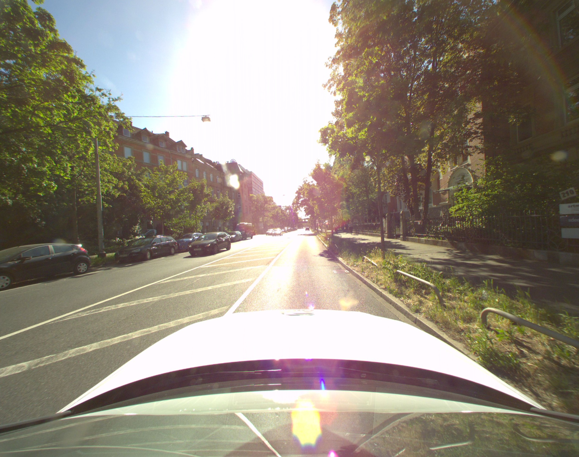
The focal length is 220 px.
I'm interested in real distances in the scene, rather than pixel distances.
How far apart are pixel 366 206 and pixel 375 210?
3.95 metres

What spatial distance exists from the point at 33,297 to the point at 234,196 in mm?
55619

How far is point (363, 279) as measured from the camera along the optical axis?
20.3 ft

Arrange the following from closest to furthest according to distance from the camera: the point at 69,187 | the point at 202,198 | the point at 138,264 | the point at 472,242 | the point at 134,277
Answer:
the point at 134,277
the point at 472,242
the point at 138,264
the point at 69,187
the point at 202,198

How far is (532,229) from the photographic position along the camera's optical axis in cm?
719

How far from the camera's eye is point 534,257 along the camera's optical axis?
6.00 metres

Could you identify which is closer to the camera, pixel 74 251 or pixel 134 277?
pixel 134 277

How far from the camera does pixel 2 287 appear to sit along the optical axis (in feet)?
23.2

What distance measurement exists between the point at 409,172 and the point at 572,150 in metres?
6.60

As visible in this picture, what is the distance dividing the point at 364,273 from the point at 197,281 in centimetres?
505

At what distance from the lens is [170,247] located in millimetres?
15887

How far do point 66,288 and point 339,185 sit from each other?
1644cm

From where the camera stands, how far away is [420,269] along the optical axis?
17.3 feet

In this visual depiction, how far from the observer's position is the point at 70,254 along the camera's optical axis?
9.30 meters

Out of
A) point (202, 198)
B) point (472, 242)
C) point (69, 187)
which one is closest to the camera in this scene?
point (472, 242)

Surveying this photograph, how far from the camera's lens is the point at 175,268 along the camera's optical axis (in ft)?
31.0

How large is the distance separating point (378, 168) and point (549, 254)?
4.88m

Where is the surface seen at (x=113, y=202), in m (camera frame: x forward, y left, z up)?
(21.91, 18.21, 2.48)

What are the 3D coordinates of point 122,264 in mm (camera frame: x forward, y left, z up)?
(12191, 9652, -2087)

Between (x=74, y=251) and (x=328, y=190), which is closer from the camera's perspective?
(x=74, y=251)

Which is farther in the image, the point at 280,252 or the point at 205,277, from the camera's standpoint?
the point at 280,252

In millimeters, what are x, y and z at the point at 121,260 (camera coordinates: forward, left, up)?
(12646, 10068, -1914)

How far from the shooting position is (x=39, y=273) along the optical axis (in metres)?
8.11
